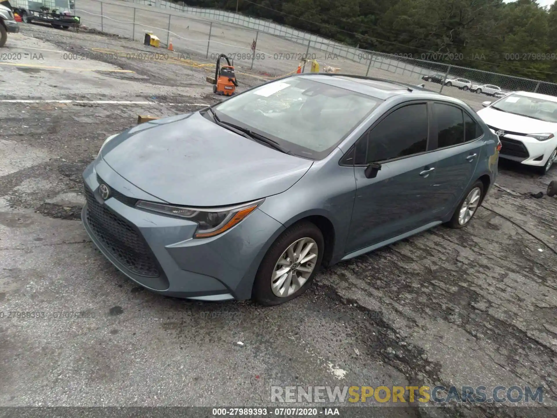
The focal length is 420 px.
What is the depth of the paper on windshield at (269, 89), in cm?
433.2
